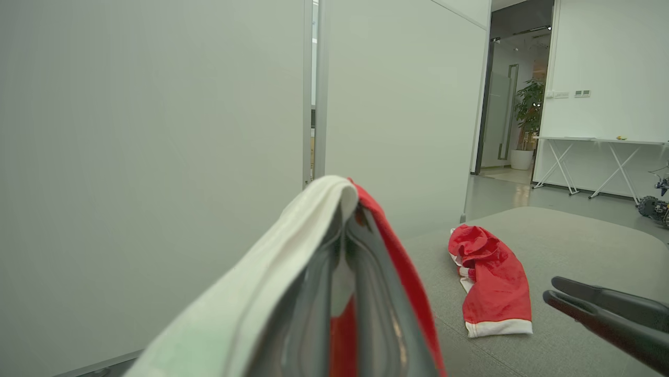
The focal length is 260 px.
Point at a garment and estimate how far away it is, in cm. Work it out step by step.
Position in the image: (493, 280)
Edge pixels: (463, 286), (524, 273)
Size in the image = sqrt((524 - 463)**2 + (286 - 273)**2) = 62 px
Actual size ~ 12.8 cm
Distance from the camera = focal length * actual size / size in the image = 260 * 12.8 / 62 = 53.7 cm
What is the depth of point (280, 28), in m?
0.735
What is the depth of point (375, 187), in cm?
104.3
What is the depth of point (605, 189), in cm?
295.6
